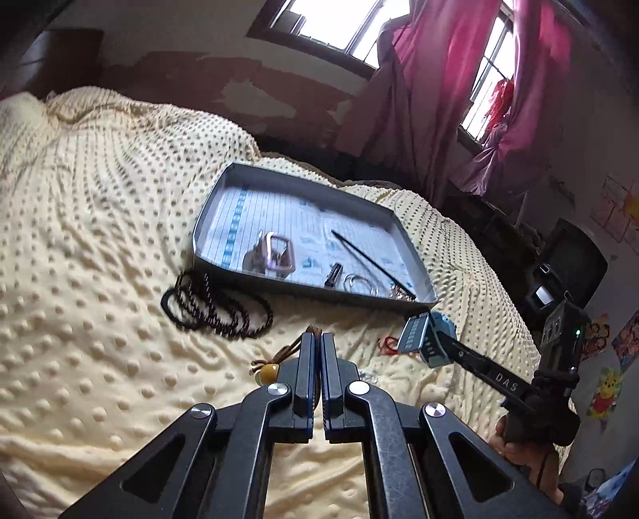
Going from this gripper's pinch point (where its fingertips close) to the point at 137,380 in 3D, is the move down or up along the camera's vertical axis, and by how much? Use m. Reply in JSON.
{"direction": "down", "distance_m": 0.037}

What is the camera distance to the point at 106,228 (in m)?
0.18

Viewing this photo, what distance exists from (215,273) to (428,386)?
26.6 cm

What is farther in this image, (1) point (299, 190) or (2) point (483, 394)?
(1) point (299, 190)

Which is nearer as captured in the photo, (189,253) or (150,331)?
(150,331)

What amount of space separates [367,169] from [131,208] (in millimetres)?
1132

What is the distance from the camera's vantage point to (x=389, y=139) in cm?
107.6

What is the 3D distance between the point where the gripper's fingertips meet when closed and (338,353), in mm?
127

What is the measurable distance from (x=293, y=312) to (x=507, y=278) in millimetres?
1583

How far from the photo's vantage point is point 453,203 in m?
1.28

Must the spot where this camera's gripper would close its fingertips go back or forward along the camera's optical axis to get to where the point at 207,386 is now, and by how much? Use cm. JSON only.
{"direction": "forward", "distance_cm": 2.8}

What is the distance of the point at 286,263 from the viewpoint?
280mm

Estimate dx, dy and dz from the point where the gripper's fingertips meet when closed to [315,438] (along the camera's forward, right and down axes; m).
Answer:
(0.027, 0.000, 0.086)

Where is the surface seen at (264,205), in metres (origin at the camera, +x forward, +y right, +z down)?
(0.381, -0.082, -0.118)

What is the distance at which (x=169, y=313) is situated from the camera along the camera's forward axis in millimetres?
183

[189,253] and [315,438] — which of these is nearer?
[315,438]

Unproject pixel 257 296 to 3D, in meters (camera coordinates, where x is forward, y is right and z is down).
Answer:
(0.263, -0.064, 0.020)

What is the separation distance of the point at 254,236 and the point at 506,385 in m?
0.33

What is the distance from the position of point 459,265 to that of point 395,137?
87.6cm

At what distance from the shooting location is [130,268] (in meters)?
0.18

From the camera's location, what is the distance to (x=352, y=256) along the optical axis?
1.265ft

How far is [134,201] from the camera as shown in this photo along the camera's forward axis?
23.3 centimetres

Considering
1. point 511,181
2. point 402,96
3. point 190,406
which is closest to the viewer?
point 190,406

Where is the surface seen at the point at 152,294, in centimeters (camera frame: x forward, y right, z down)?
(18.5, -14.6, 1.5)

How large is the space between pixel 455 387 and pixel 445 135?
1186 millimetres

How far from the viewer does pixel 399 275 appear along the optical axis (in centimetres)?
40.7

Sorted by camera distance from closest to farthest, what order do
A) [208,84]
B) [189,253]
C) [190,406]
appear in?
[190,406]
[189,253]
[208,84]
